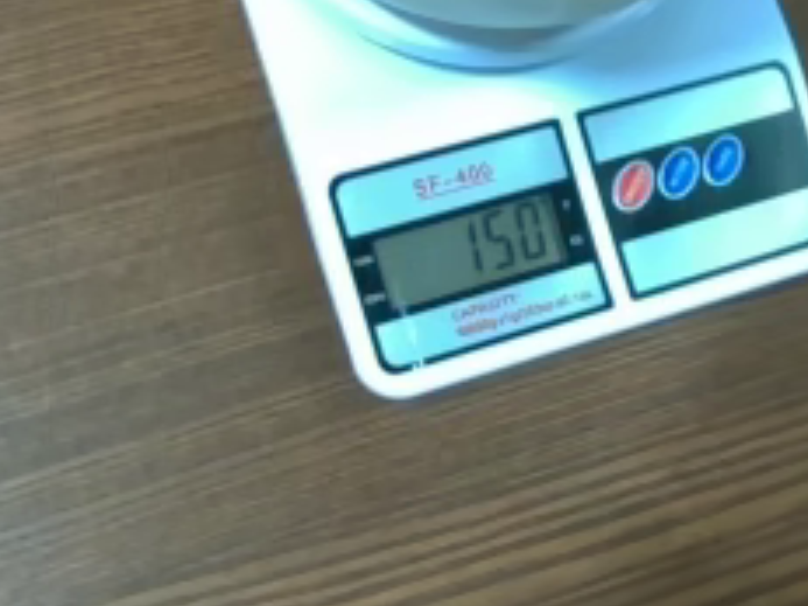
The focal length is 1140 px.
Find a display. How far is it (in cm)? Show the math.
Location: (445, 260)
Edge pixels: (382, 278), (556, 227)
Size in the image = √((556 - 382)² + (278 - 227)²) = 181 px
Actual size ≈ 5.1 cm
Distance from the camera = focal length × actual size / size in the image = 1140 × 5.1 / 181 = 32.1 cm
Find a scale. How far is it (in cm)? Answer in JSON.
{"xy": [571, 180], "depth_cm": 31.9}
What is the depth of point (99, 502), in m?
0.299
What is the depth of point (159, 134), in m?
0.321
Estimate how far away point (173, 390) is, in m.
0.308
